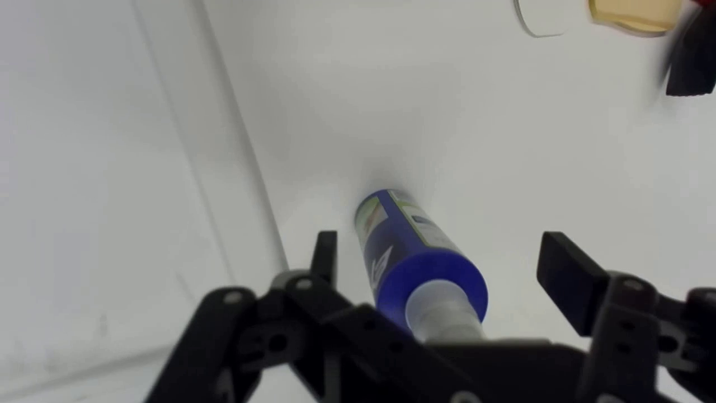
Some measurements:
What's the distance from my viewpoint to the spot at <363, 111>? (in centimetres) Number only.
29.6

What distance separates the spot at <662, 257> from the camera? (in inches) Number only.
13.8

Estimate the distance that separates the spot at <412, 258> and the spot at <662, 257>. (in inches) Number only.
11.3

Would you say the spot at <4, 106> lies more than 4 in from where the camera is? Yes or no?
yes

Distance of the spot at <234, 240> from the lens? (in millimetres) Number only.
191

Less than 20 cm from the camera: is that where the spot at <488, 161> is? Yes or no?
no

